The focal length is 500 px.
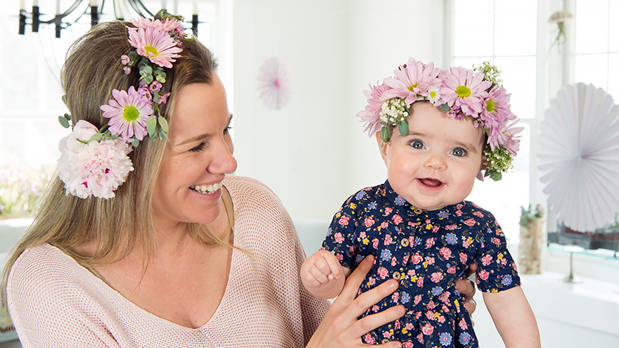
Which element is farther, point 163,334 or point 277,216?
point 277,216

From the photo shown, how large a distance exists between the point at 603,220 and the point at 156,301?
101 inches

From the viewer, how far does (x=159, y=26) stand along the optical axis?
125 centimetres

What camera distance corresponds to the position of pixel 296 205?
4809 millimetres

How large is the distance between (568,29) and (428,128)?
2.57 metres

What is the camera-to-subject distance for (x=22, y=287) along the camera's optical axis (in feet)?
3.87

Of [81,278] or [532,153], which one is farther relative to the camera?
[532,153]

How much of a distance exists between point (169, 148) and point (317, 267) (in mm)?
465

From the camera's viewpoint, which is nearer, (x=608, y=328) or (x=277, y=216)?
(x=277, y=216)

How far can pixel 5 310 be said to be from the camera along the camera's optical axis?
145 centimetres

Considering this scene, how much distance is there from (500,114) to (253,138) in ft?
11.5

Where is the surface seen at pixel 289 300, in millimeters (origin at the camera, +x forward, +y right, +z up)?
(1479, -61, -377)

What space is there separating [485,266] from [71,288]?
101 cm

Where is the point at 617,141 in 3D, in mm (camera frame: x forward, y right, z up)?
(2645, 1642, 173)

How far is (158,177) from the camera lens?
1.25 m

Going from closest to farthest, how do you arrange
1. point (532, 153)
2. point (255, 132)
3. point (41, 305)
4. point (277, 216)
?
point (41, 305) < point (277, 216) < point (532, 153) < point (255, 132)

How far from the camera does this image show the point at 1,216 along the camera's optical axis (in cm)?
391

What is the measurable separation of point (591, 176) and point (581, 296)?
0.73m

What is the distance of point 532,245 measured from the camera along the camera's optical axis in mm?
3326

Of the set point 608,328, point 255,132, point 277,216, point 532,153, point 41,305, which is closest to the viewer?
point 41,305

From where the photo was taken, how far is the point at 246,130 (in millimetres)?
4523

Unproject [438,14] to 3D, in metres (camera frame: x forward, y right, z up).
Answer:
(3.92, 1.02, 1.26)

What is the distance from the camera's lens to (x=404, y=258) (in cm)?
125
